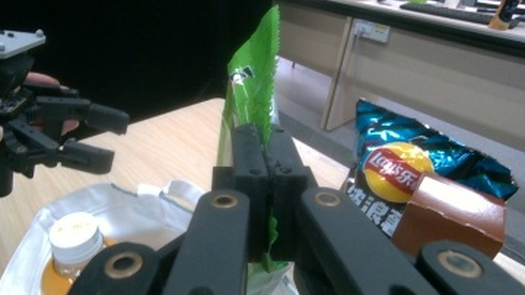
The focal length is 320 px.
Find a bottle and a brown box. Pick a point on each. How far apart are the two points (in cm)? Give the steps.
Bottle: pixel (78, 240), depth ≈ 20.0 cm
Brown box: pixel (452, 212), depth ≈ 20.2 cm
Gap in the image plane ≈ 24.0 cm
Depth gap = 20.2 - 20.0 = 0.2 cm
Straight-line distance = sqrt(gap in the image plane^2 + depth gap^2) = sqrt(24.0^2 + 0.2^2) = 24.0 cm
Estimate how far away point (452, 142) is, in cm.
26.7
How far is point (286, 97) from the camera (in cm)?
219.6
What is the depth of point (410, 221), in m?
0.214
